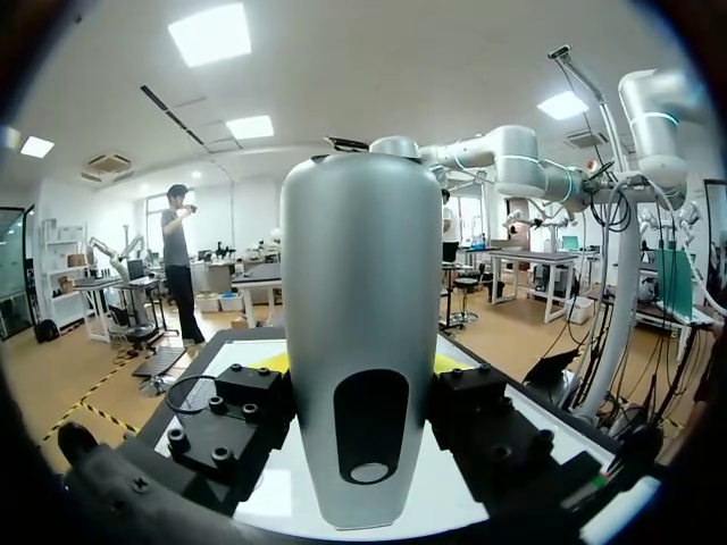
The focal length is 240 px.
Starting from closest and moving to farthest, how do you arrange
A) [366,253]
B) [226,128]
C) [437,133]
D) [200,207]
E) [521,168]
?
[366,253] → [521,168] → [226,128] → [437,133] → [200,207]

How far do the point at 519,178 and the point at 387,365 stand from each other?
574 mm

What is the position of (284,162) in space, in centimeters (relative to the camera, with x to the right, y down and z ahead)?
(-150.1, -196.7, 410.7)

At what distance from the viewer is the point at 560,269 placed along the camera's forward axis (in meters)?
2.563

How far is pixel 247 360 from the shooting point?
1.582 feet

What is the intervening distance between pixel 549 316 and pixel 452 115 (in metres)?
2.797

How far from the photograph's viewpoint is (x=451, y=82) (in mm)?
1821

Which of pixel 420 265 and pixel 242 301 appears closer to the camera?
pixel 420 265

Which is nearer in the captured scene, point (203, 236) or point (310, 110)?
point (310, 110)

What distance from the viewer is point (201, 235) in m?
4.526

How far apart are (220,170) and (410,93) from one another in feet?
12.057

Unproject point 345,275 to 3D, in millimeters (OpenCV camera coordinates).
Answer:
(-5, 3, 68)

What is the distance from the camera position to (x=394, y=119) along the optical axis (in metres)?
2.828

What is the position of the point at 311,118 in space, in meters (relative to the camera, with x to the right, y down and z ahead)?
(-0.674, -1.928, 2.664)

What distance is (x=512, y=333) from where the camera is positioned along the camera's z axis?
2.100m

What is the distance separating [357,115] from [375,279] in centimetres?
328.3

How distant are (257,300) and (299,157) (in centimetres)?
261.7

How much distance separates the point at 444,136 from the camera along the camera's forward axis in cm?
335.4

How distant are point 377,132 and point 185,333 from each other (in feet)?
12.058

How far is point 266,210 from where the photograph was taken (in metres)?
4.793

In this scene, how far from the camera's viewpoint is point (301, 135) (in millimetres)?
3168

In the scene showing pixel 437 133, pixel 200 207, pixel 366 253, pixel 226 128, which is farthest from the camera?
pixel 200 207

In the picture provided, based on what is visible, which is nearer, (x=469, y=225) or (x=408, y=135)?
(x=408, y=135)
